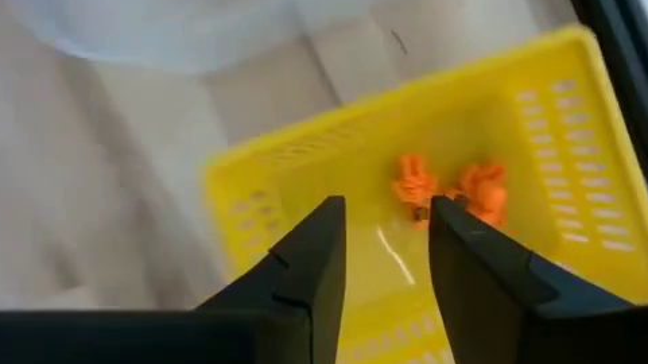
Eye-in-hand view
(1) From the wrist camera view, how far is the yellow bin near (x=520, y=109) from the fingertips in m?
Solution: ~0.128 metres
